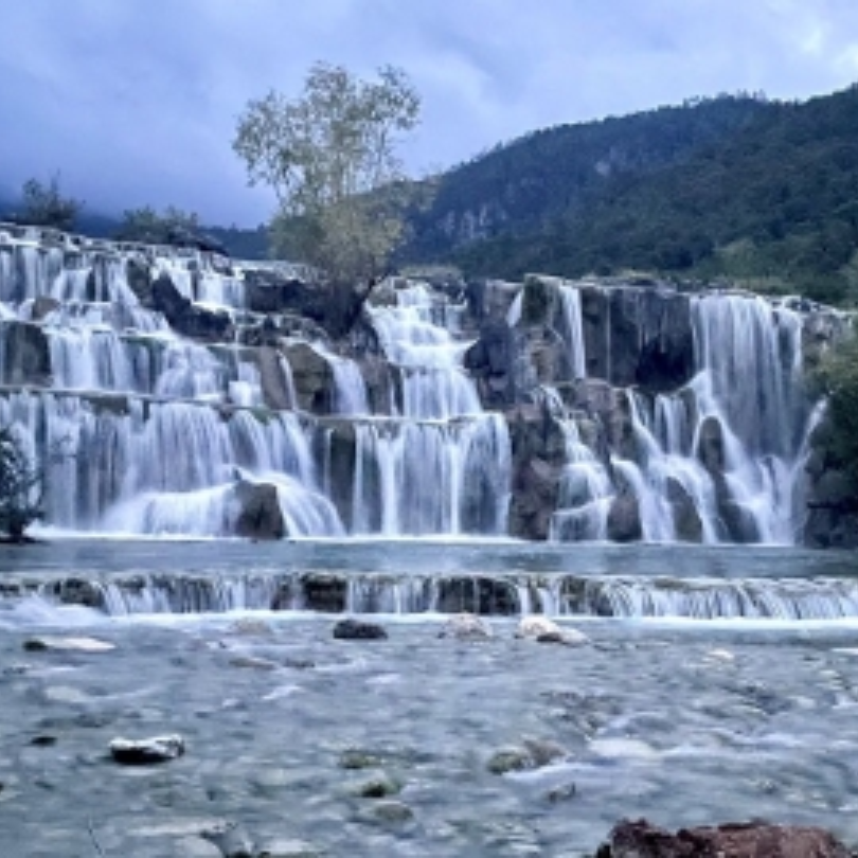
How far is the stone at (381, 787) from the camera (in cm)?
537.9
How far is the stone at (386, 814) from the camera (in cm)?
500.0
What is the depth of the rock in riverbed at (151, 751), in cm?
584.4
